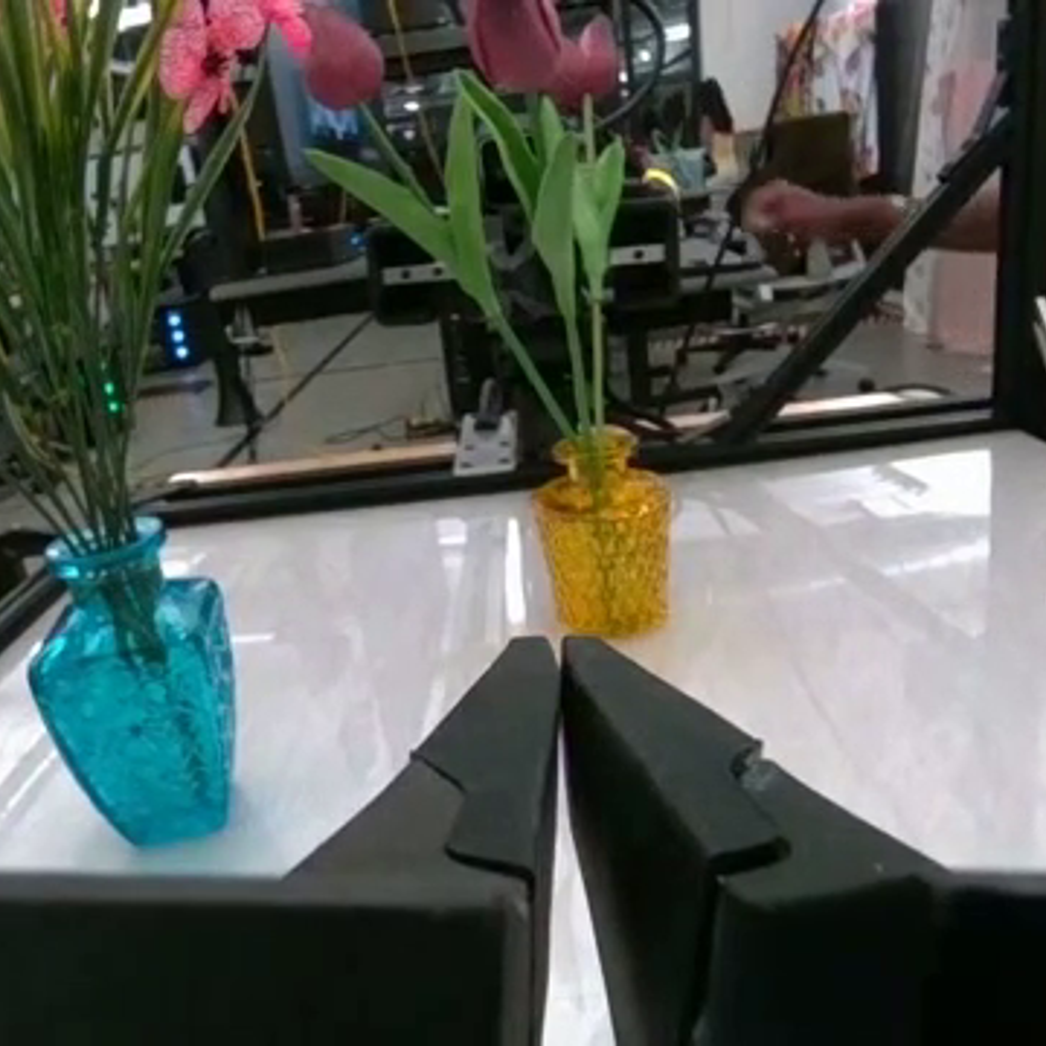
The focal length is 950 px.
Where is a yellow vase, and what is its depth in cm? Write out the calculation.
Position in the image: (599, 507)
Opposite edges: (592, 443), (627, 635)
Apparent span = sqrt((627 - 592)**2 + (635 - 443)**2) = 195 px
Real span ~ 10.5 cm
Depth = focal length * real span / apparent span = 950 * 10.5 / 195 = 51.2 cm
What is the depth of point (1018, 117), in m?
0.66
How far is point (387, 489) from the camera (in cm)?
78.1
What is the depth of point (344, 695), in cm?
49.1
